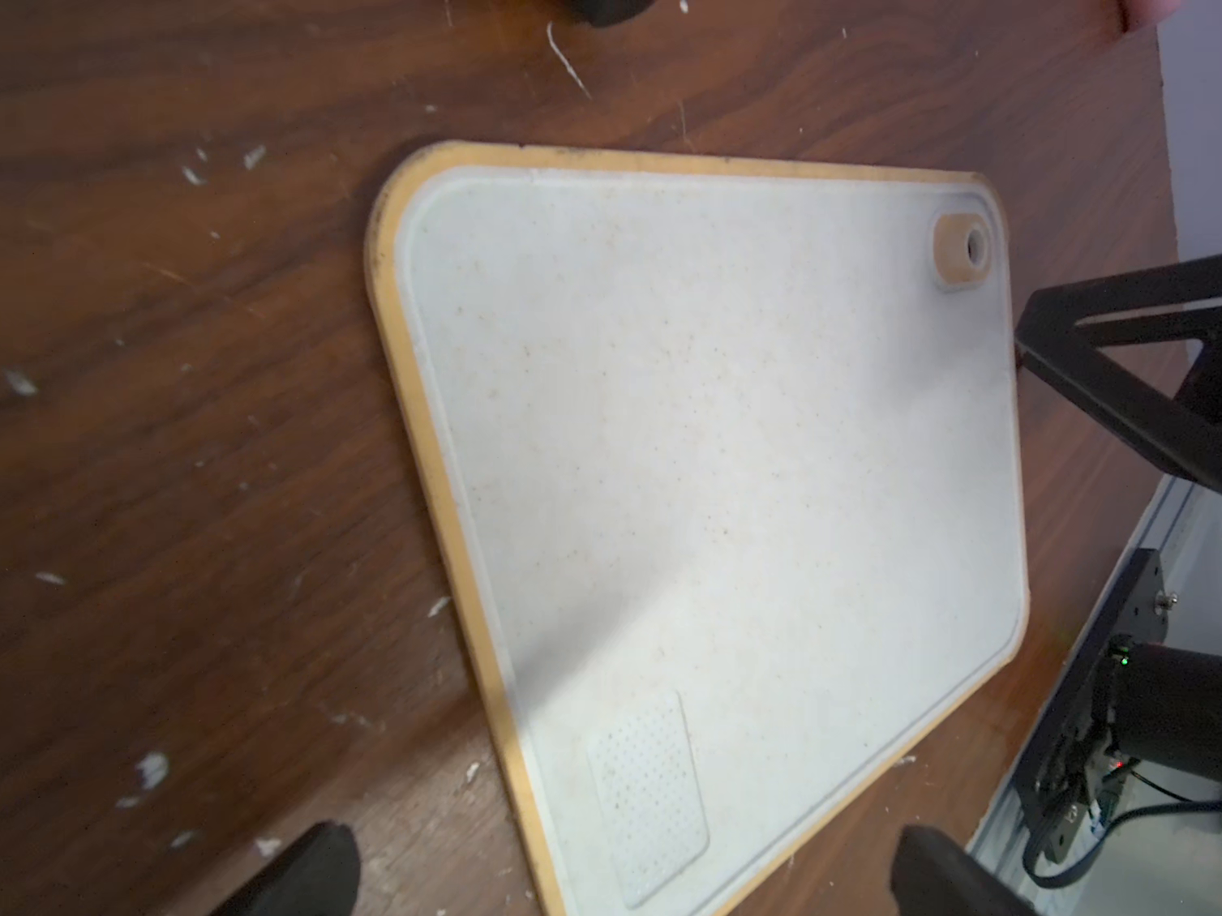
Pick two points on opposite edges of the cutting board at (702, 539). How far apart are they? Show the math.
Physical size: about 20.6 cm
Edge pixels: (680, 156), (725, 914)
Apparent size = sqrt((725 - 680)^2 + (914 - 156)^2) = 759 px
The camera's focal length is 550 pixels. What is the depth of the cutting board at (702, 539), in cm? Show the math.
Distance = focal length * physical size / apparent size = 550 * 20.6 / 759 = 14.9 cm
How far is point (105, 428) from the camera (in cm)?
8.9
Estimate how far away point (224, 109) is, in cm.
9.5
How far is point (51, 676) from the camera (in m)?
0.087
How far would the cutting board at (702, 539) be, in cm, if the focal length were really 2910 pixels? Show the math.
Distance = focal length * physical size / apparent size = 2910 * 20.6 / 759 = 79.0 cm
